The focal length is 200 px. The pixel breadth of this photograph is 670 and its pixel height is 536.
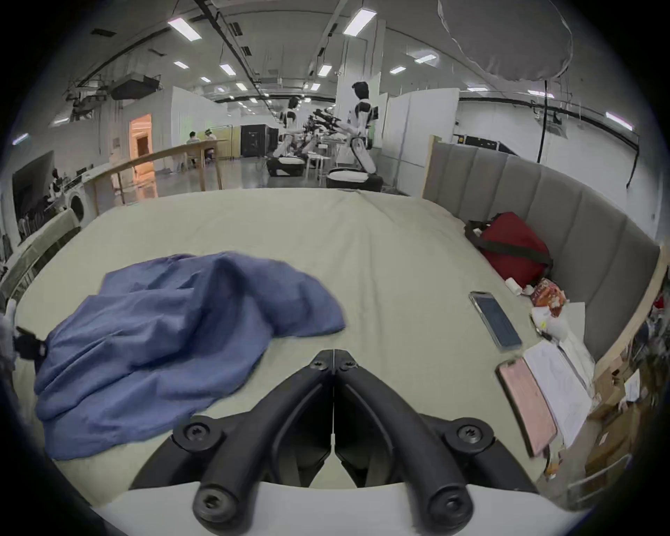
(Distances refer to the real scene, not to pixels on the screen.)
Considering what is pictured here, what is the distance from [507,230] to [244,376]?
68.5 cm

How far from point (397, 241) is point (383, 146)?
362.0 cm

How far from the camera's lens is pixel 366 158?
2.17 m

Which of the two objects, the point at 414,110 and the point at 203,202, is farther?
the point at 414,110

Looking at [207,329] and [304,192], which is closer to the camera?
[207,329]

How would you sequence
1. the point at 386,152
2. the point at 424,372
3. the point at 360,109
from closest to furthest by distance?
the point at 424,372
the point at 360,109
the point at 386,152

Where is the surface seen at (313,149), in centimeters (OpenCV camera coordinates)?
(-54.0, -290.9, 429.0)

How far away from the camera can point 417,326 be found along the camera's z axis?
27.0cm

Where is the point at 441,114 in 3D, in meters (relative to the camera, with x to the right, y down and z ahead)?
(1.366, -1.966, 1.796)

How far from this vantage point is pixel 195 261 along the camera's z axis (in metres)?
0.31

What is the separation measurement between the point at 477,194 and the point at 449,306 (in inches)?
23.33

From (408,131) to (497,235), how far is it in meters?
2.95

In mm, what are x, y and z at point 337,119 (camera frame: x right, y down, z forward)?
(22, -1600, 1741)

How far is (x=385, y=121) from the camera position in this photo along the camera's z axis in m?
3.01

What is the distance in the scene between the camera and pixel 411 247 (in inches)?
18.62

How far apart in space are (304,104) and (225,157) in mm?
3504

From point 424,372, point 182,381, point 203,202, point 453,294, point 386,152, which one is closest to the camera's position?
point 182,381

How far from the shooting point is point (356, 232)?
50.8 centimetres

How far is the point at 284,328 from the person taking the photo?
23.5 centimetres

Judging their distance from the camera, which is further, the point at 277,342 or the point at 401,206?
the point at 401,206

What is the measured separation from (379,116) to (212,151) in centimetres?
547.7

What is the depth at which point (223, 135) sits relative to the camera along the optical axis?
5269 mm

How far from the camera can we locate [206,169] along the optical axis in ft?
15.06
